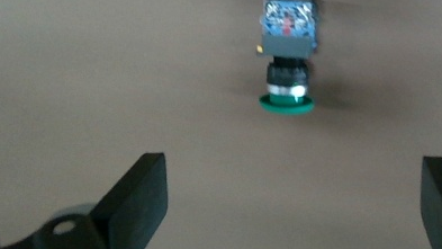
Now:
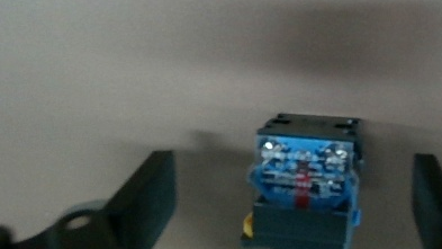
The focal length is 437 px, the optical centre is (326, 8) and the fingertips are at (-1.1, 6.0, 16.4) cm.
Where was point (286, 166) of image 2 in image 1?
[279, 15]
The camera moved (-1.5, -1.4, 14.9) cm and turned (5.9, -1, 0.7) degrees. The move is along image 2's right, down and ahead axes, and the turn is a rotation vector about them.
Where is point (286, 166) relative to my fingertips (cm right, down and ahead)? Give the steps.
In image 1: (279, 15)
Lens distortion: small
Without the rotation = (279, 15) rotated by (-5.9, 1, -0.7) degrees = (287, 61)
Disparity in y = 61 - 166 = -105 px
Pixels from centre = 61 - 8 = 53 px
Depth = (focal length · move down - pixels from centre · move ahead) / disparity = (437 · (-1.4) - 53 · 14.9) / (-105) = (-611.8 - 789.7) / (-105) = -1401.5 / (-105) = 13.3 cm
Right of the camera = (x - centre x) · depth / focal length = (286 - 326) · 13.3 / 437 = -1.2 cm
Down from the camera = (y - centre y) · depth / focal length = (166 - 8) · 13.3 / 437 = 4.8 cm
Offset = (right, down, depth) - fingertips = (-1.2, 4.8, 13.3) - (-1.1, 6.0, 16.4) = (-0.1, -1.2, -3.1) cm
Between the fingers? maybe
